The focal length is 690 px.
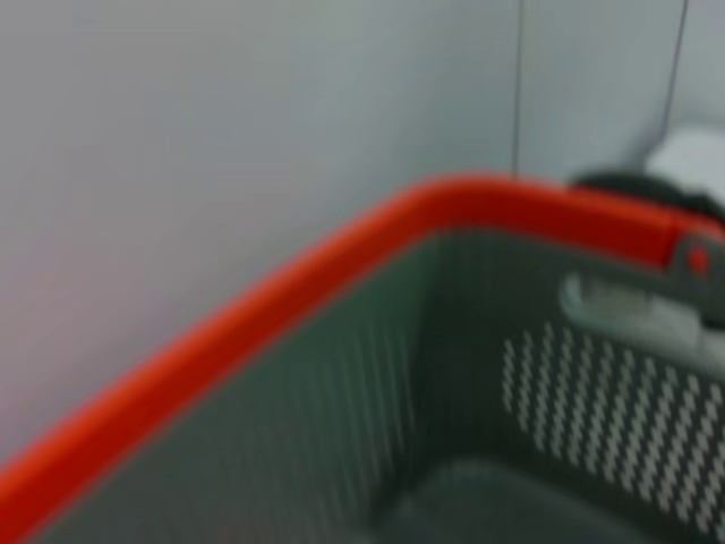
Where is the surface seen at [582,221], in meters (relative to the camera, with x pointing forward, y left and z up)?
(0.322, -0.105, 0.026)

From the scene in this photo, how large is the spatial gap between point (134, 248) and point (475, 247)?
170 mm

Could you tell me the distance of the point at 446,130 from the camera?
1.368ft

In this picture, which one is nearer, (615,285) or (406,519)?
(615,285)

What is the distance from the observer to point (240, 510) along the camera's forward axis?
31.5 centimetres

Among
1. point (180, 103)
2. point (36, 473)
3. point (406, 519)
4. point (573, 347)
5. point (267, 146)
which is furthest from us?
point (406, 519)

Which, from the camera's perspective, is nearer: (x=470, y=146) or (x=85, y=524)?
(x=85, y=524)

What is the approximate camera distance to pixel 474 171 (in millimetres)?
455

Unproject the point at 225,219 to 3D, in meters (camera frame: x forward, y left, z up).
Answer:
(0.307, 0.058, 0.026)

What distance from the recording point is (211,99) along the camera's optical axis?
11.09 inches

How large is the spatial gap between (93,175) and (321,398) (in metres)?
0.147

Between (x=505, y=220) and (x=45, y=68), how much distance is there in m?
0.213

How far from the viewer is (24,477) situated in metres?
0.230

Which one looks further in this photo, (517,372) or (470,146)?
(470,146)

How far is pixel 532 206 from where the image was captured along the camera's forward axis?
332 millimetres

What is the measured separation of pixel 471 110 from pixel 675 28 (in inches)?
15.72

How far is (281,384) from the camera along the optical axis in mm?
308

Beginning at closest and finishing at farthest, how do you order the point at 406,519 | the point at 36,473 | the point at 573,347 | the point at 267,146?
1. the point at 36,473
2. the point at 267,146
3. the point at 573,347
4. the point at 406,519

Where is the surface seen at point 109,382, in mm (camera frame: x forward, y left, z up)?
(291, 103, -44)

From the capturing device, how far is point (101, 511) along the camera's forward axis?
25.5 centimetres

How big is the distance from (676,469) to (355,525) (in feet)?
0.568

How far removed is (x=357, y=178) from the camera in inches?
14.42

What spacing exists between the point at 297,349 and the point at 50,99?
14.1cm
